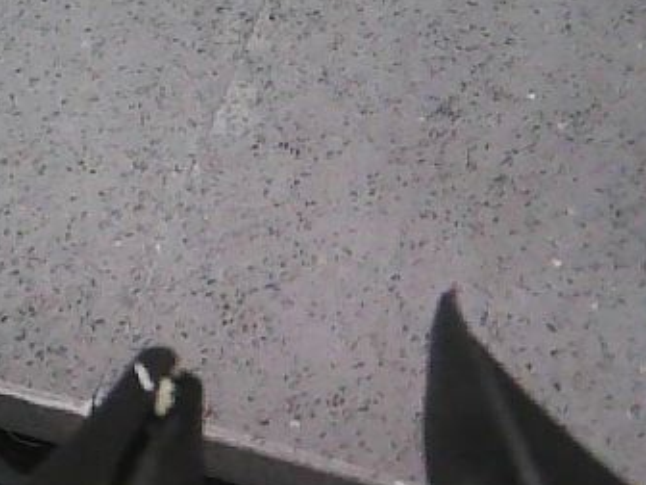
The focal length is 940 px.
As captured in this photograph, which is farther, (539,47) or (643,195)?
(539,47)

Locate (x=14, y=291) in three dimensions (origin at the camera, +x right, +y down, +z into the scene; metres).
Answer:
(-0.102, 0.016, 0.313)

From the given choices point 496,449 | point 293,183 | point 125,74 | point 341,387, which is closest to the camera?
point 496,449

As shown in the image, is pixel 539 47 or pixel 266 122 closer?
pixel 266 122

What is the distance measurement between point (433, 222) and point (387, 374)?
0.195 feet

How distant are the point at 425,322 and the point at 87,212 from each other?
0.122m

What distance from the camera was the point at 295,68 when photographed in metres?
0.367

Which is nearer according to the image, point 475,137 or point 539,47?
point 475,137

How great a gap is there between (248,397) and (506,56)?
0.568ft

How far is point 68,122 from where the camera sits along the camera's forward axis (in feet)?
1.149

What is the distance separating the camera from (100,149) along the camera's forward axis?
34.4 cm

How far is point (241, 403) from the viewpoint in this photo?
11.70 inches

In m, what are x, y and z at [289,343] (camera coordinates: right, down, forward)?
(-0.011, 0.032, 0.308)

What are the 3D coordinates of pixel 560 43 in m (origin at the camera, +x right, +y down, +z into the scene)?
(0.096, -0.080, 0.380)

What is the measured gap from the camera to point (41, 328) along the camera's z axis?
0.307 metres

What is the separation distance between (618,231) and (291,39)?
0.474ft

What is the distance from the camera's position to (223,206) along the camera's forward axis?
33.3 centimetres

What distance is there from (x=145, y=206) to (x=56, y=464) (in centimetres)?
25.0

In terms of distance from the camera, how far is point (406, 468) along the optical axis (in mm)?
290

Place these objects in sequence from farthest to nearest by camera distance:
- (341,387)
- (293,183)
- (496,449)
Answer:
1. (293,183)
2. (341,387)
3. (496,449)

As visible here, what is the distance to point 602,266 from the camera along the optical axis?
0.328m

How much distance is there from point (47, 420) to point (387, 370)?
109 mm

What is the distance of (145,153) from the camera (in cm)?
34.4
